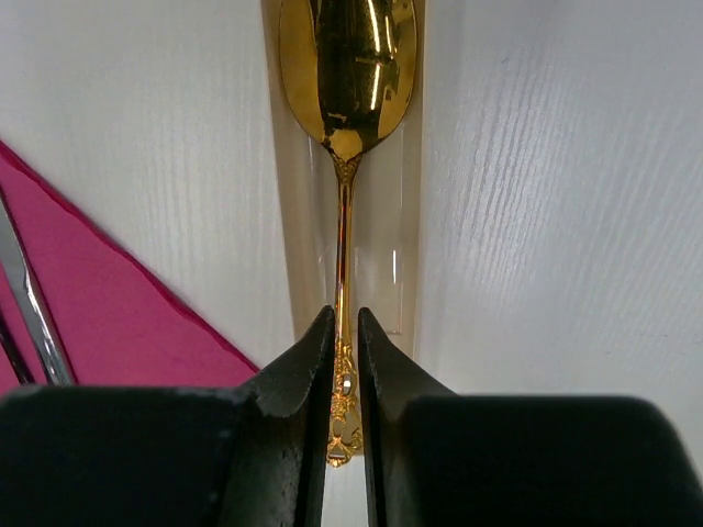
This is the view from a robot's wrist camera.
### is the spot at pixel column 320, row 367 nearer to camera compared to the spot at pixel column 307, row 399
No.

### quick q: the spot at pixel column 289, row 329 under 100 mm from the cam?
No.

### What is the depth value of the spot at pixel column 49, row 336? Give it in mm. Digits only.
208

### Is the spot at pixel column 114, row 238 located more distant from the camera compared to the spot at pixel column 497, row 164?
Yes.

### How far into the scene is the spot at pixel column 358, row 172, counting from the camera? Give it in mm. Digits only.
160

